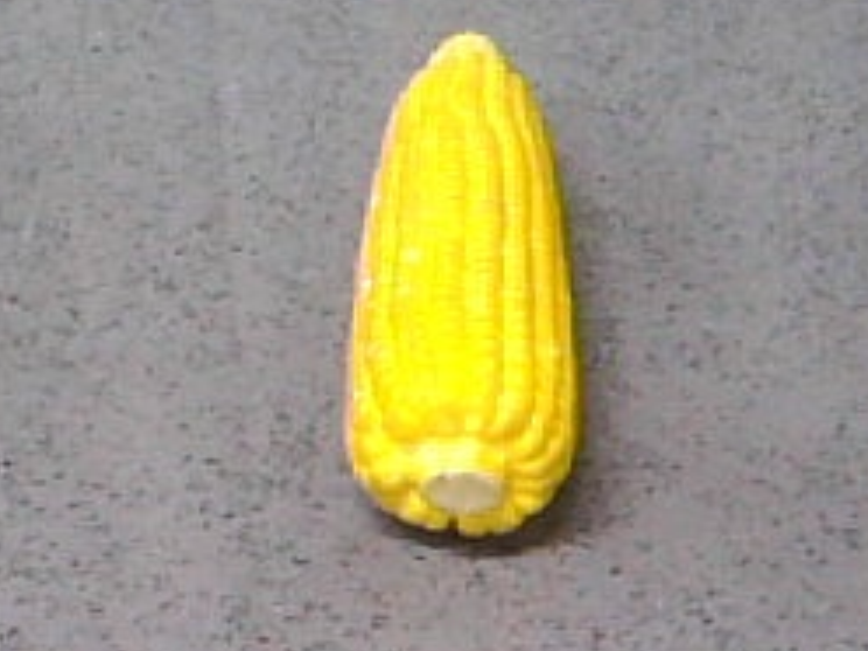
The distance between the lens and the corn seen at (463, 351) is 0.37 m.
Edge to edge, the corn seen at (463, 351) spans 0.05 m.
